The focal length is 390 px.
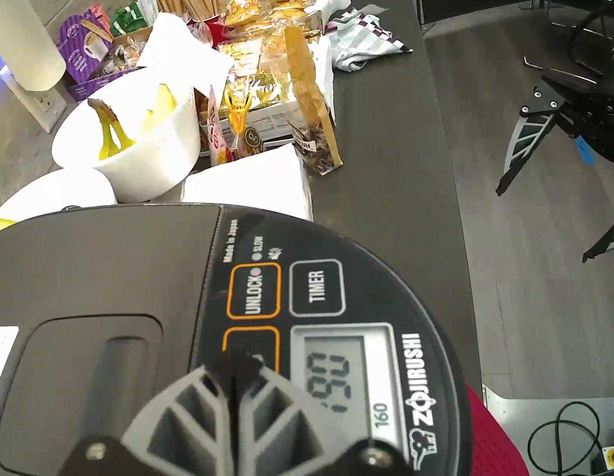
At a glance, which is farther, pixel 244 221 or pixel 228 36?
pixel 228 36

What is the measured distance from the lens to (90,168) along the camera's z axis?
1.395ft

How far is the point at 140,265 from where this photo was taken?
0.145m

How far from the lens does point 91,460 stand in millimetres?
65

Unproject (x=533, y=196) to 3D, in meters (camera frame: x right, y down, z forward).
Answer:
(0.891, -0.168, 1.584)

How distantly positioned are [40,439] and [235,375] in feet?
0.234

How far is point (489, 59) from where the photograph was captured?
2.129m

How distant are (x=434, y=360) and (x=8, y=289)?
0.565 feet

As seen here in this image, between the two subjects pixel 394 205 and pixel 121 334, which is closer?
pixel 121 334

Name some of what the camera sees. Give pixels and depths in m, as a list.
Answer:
- orange-framed button [260, 341]: 0.119 m

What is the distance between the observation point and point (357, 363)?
11.3cm

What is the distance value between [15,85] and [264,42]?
45.0 cm

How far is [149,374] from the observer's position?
11.4cm

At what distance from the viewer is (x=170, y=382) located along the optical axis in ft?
0.367

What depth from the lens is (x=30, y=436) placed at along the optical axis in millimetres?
104

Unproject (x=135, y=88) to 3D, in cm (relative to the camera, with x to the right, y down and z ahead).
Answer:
(-26.0, -23.8, 57.4)

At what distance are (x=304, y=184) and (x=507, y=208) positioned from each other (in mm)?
1291

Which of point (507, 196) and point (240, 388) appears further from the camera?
point (507, 196)
